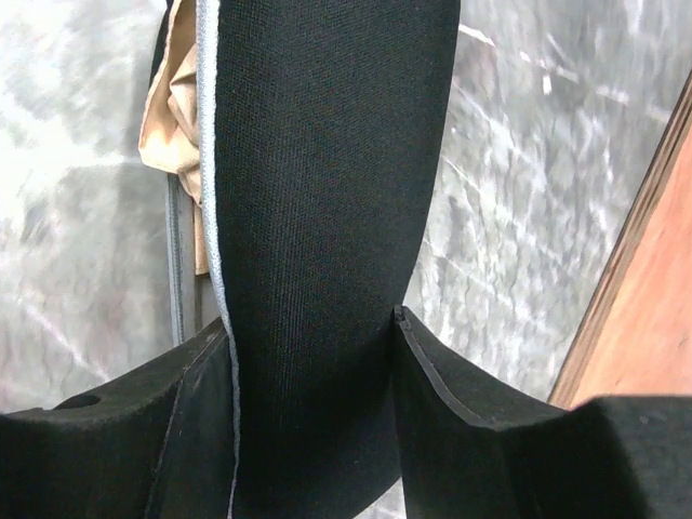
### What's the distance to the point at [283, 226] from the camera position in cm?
10.7 centimeters

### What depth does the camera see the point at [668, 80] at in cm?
26.6 centimeters

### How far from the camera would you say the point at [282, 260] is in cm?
10.9 centimeters

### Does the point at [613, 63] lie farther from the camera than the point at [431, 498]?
Yes

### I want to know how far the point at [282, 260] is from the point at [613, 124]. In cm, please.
22.4 centimeters

